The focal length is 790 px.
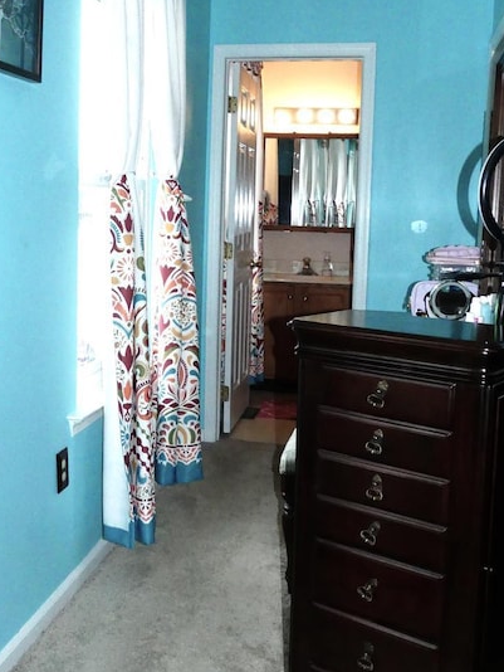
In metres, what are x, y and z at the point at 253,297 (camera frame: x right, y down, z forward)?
(0.01, -0.26, 5.27)

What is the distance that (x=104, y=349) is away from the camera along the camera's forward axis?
273cm

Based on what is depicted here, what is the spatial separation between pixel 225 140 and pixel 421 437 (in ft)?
9.91

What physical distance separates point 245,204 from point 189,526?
2.24 meters

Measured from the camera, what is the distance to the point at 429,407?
1638 millimetres

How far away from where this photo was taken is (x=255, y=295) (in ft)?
17.5

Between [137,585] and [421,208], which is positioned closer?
[137,585]

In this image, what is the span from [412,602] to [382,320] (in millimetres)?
603

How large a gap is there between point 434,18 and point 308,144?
190 centimetres

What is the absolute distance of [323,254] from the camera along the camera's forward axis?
6008 mm

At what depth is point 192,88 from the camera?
3917 millimetres

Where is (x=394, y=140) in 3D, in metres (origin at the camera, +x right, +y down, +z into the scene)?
(0.76, -1.05, 4.19)

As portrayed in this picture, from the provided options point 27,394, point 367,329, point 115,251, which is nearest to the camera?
point 367,329

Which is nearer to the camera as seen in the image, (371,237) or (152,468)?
(152,468)

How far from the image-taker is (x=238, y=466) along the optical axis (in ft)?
13.3

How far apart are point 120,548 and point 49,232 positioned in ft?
4.28

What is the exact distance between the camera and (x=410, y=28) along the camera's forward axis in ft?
13.4

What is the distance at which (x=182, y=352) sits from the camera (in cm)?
331

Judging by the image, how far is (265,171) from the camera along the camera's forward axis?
5924 mm

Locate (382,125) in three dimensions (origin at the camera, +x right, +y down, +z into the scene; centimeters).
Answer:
(70, -113, 419)

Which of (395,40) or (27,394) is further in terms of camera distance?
(395,40)

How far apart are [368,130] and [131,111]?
73.0 inches

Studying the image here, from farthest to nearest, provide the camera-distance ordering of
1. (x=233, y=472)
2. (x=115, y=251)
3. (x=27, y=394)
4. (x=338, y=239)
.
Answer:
(x=338, y=239)
(x=233, y=472)
(x=115, y=251)
(x=27, y=394)
